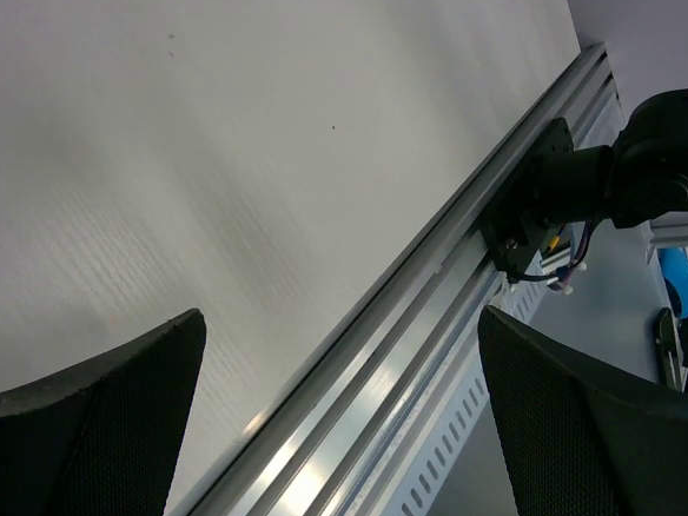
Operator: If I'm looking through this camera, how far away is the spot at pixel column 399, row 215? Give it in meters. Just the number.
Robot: 0.307
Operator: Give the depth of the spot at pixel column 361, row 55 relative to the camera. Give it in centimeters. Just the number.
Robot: 28.6
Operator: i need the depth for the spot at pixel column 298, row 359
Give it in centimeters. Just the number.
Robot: 24.7
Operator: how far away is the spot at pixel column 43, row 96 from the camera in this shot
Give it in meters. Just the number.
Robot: 0.166
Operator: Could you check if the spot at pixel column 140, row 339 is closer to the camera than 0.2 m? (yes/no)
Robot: yes
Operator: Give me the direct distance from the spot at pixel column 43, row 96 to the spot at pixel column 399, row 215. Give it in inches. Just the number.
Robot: 8.1
